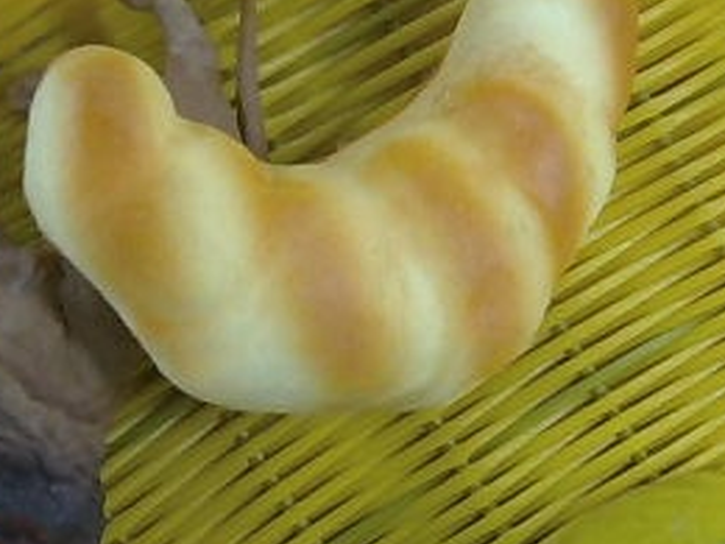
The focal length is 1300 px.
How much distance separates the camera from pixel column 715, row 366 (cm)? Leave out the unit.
29.4

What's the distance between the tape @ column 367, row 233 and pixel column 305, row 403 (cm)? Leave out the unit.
Not in this picture

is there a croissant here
Yes

